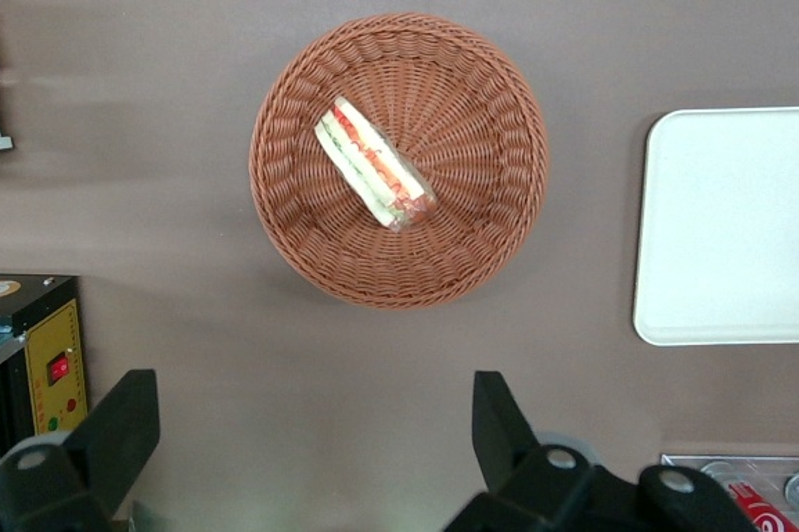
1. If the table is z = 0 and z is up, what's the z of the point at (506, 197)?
around 0.029 m
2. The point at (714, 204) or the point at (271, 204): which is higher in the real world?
the point at (271, 204)
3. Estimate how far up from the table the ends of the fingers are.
around 0.433 m
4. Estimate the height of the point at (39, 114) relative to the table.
around 0.000 m
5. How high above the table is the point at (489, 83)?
around 0.035 m
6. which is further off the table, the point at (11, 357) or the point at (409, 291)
the point at (11, 357)
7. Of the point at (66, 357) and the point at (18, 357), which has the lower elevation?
the point at (66, 357)
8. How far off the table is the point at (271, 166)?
around 0.041 m
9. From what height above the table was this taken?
around 0.582 m
